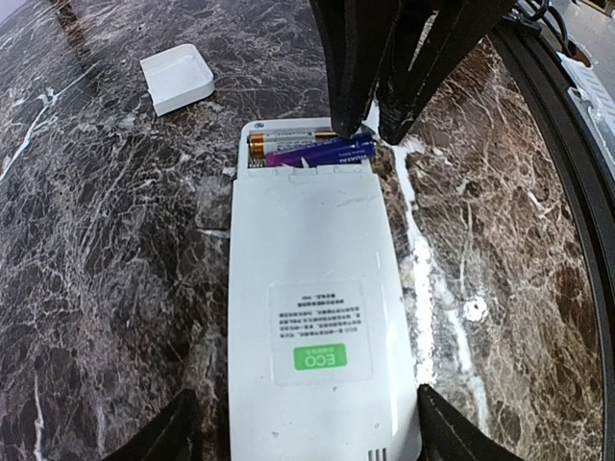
Determine whether the spot at <261, 437> is positioned at a distance of less than 15 centimetres from the camera.
(A) No
(B) Yes
B
Depth-wise, the spot at <282, 380> or the spot at <180, 279>: which comes first?
(A) the spot at <282, 380>
(B) the spot at <180, 279>
A
Give an estimate of the distance between the spot at <316, 226> and the spot at <180, 279>.
(A) 1.7 centimetres
(B) 3.0 centimetres
(C) 5.5 centimetres
C
distance camera the spot at <316, 226>
(A) 22.3 centimetres
(B) 10.9 centimetres
(C) 5.3 centimetres
(D) 45.6 centimetres
B
Work out how far the spot at <495, 279> is from the camera's viewpoint.
(A) 11.7 centimetres
(B) 24.2 centimetres
A
From the camera, how far is the spot at <71, 298>?
(A) 5.6 centimetres
(B) 2.7 centimetres
(C) 1.3 centimetres
(D) 11.3 centimetres
D
